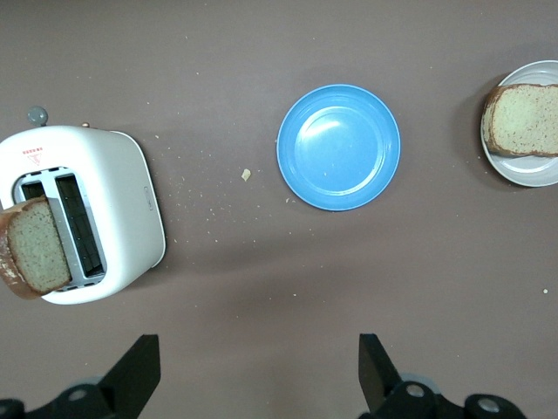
Depth reading at the spot at pixel 204,354? [centimetres] Roughly is fine.
Approx. 61 cm

i need the depth for the spot at pixel 437,186
[centimetres] Roughly is fine.
Approx. 57 cm

Looking at this photo, what's the depth of the spot at pixel 450,144? [centimetres] Roughly is fine.
Approx. 56 cm

So how far away from us is the spot at pixel 475,85 in this picture? [centimetres] Roughly is fine.
Approx. 55 cm

Who's closer to the camera, the spot at pixel 123,201 or the spot at pixel 84,374?
The spot at pixel 123,201

